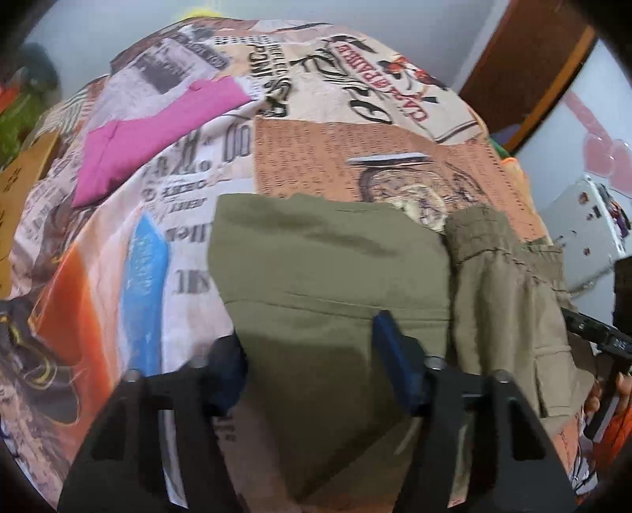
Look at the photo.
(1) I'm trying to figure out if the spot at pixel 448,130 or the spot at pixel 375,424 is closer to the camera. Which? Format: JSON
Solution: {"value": "spot at pixel 375,424"}
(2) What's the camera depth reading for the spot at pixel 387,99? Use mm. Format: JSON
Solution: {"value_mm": 314}
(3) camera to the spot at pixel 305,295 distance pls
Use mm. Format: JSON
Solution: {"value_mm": 120}
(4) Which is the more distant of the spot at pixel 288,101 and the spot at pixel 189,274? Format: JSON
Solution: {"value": "spot at pixel 288,101"}
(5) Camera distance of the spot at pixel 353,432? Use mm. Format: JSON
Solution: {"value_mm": 89}
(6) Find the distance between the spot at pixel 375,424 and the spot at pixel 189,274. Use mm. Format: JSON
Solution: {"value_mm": 130}
